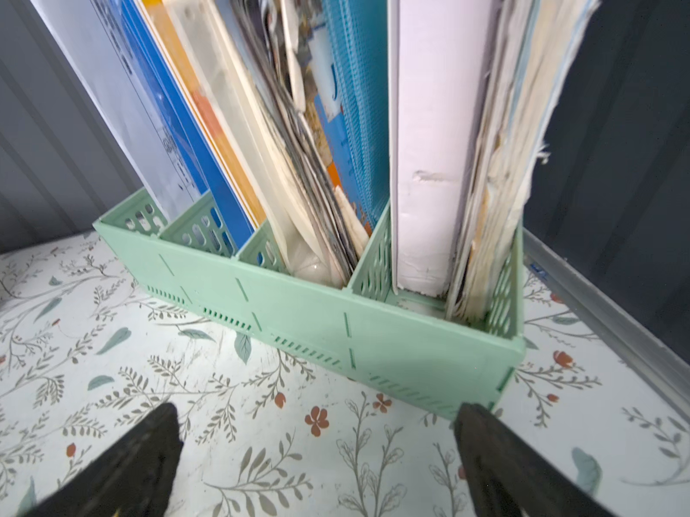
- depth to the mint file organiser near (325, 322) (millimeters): 183
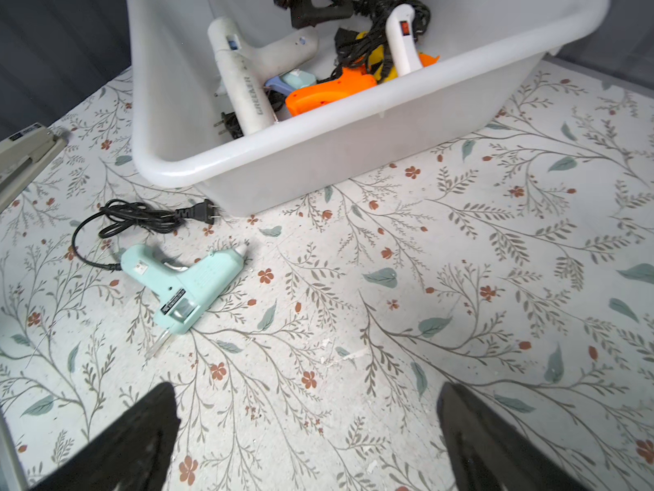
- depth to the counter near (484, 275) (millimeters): 274
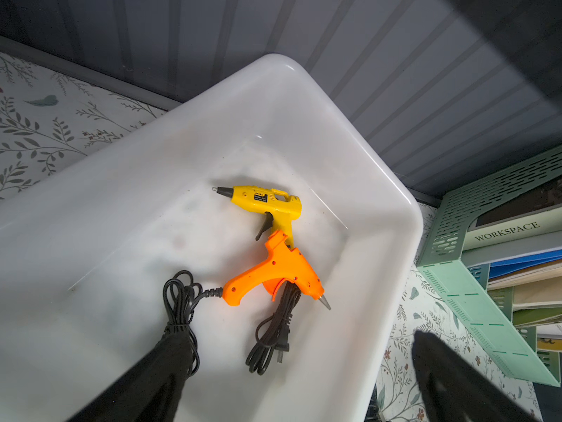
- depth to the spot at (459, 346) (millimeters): 458
